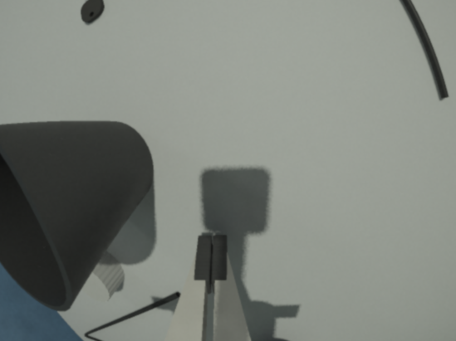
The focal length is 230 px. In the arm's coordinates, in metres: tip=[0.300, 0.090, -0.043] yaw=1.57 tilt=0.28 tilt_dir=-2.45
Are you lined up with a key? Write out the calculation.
Key: at (91, 8)
Spot straight below the gripper: (216, 233)
Offset right in the image ~ -0.078 m
Offset up in the image ~ 0.157 m
Image right, in the arm's axes = (cos(yaw), sin(yaw)) = (cos(1.57), sin(1.57)) = (0.001, 1.000)
Image up, in the arm's axes = (-sin(yaw), cos(yaw)) = (-1.000, 0.001)
Move = offset right * image right + offset up * image up = -0.078 * (0.001, 1.000) + 0.157 * (-1.000, 0.001) = (-0.157, -0.078) m
Target = tip + move = (0.300, 0.090) + (-0.157, -0.078) = (0.143, 0.012) m
Length of the move = sqrt((-0.157)**2 + (-0.078)**2) = 0.175 m
Lined up (within 0.02 m)? 0.175 >= 0.02, so no
